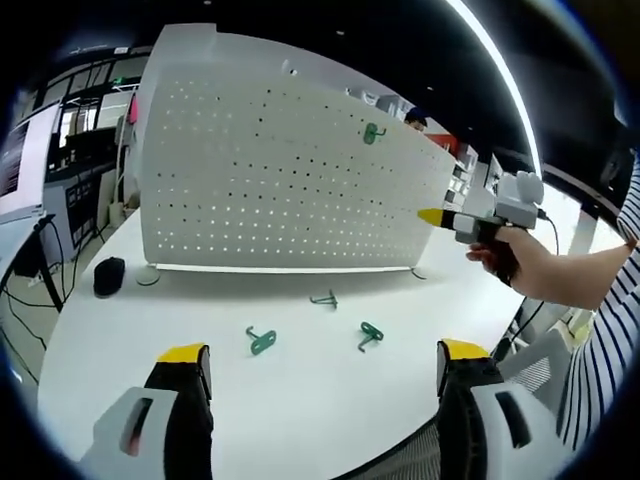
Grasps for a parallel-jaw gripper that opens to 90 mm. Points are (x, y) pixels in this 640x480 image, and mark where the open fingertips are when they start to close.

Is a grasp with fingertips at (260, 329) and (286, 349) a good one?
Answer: Yes

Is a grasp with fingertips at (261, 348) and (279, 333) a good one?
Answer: No

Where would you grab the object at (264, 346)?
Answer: [[245, 357], [278, 334]]

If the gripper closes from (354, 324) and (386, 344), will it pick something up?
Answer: Yes

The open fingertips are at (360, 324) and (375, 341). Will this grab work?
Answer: No

